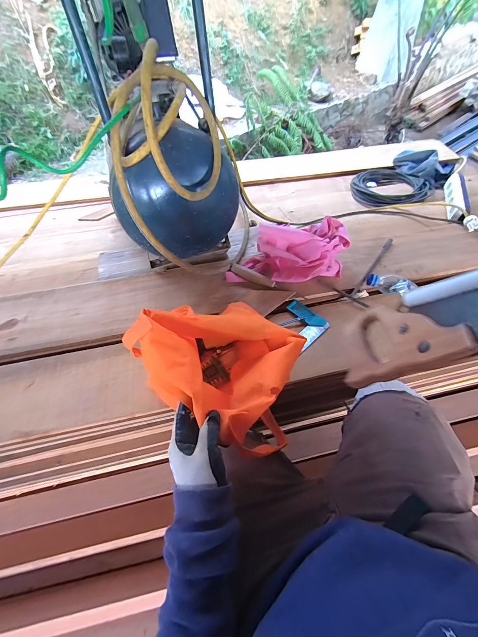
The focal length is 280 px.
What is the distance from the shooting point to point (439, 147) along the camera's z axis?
54.76 inches

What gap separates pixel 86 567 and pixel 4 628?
0.591 feet

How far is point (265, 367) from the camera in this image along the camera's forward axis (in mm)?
448

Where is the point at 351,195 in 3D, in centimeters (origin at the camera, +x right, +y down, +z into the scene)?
(44.8, -48.8, 112.2)

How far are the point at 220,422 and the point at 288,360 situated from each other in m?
0.14

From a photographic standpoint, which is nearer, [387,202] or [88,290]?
[88,290]

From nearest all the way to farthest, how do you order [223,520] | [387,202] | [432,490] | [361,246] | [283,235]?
[223,520], [432,490], [283,235], [361,246], [387,202]

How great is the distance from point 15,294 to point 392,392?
954 millimetres

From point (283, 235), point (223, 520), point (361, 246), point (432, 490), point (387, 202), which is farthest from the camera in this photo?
point (387, 202)

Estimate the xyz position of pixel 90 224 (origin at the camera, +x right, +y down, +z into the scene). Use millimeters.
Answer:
(-588, -375, 1121)

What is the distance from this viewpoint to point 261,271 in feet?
2.58

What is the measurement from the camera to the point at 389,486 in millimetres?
436

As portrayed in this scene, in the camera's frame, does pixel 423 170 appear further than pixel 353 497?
Yes

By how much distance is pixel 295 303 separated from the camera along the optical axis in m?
0.73

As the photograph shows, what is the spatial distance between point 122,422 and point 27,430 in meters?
0.17

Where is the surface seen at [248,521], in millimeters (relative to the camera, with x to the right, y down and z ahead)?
(14, 296, 412)

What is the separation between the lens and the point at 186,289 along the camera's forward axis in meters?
0.75

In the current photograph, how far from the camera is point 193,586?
0.30 m

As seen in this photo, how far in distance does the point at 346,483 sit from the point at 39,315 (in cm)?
79.0

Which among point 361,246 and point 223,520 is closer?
point 223,520

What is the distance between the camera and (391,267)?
80.2 cm

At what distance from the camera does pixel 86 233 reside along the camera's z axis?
3.444 feet

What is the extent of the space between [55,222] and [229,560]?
123.8 centimetres
